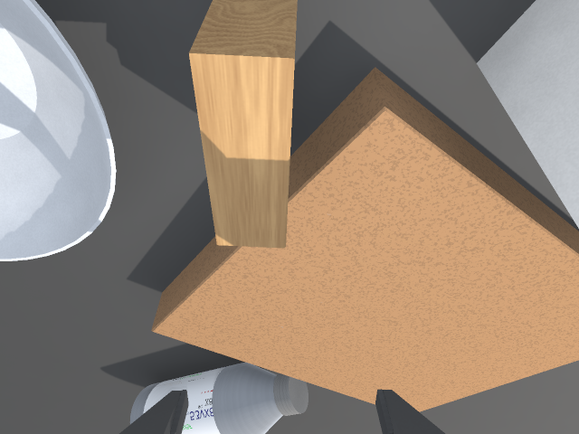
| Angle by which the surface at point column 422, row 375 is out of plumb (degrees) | 90 |
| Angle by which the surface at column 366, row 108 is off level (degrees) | 90 |
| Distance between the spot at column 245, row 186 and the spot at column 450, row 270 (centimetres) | 12 |
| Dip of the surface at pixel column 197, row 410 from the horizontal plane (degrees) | 68 |
